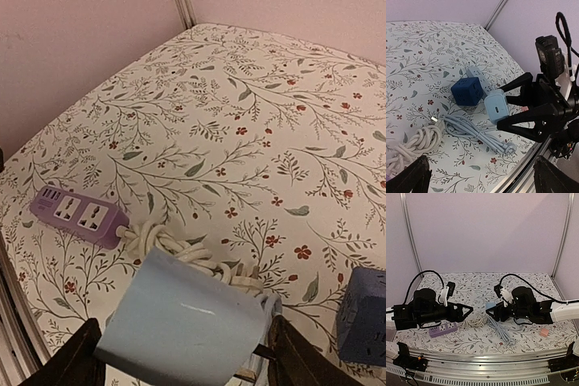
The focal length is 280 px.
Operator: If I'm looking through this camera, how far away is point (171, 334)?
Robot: From the lens, point (171, 334) is about 70 mm away.
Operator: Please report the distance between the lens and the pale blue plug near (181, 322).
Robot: The depth of the pale blue plug near (181, 322) is 70 mm.
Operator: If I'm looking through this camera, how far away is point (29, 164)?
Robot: In this image, the depth of point (29, 164) is roughly 477 mm.
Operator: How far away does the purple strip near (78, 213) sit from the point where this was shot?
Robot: Measured from the camera, the purple strip near (78, 213) is 326 mm away.
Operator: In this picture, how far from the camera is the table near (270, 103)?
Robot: As far as I can tell, the table near (270, 103) is 408 mm from the camera.
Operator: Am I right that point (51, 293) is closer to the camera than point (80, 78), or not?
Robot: Yes
